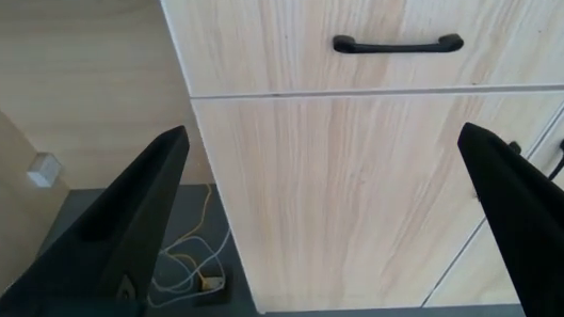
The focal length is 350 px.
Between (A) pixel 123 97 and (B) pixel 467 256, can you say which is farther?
(A) pixel 123 97

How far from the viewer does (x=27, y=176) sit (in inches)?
47.88

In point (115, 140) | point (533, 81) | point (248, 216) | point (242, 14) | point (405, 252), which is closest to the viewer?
point (242, 14)

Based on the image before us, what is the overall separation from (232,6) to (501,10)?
254mm

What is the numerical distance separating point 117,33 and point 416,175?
80.7cm

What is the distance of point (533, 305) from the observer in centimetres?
8.3

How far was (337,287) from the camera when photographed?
911 mm

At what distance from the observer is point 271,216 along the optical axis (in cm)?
60.6

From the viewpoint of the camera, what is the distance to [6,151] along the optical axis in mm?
1137

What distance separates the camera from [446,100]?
0.410 m

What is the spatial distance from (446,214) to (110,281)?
0.661m

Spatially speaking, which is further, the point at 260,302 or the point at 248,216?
the point at 260,302

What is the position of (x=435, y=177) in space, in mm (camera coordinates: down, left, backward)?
(30, -242, -539)

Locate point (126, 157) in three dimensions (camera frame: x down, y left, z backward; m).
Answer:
(-0.005, 0.547, -1.273)

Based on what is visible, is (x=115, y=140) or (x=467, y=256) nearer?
(x=467, y=256)

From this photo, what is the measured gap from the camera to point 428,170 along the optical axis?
522 mm

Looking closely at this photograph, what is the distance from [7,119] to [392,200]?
119.5cm

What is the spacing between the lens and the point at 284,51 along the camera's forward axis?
34.8 cm

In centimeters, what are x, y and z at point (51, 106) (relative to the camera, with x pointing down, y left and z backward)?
(-15.9, 69.4, -109.3)

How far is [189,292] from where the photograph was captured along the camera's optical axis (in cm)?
117.7

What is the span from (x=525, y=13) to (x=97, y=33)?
932mm

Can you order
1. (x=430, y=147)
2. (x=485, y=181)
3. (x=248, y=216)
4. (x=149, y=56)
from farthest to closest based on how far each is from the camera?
1. (x=149, y=56)
2. (x=248, y=216)
3. (x=430, y=147)
4. (x=485, y=181)

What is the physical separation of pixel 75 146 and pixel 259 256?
85.9 centimetres
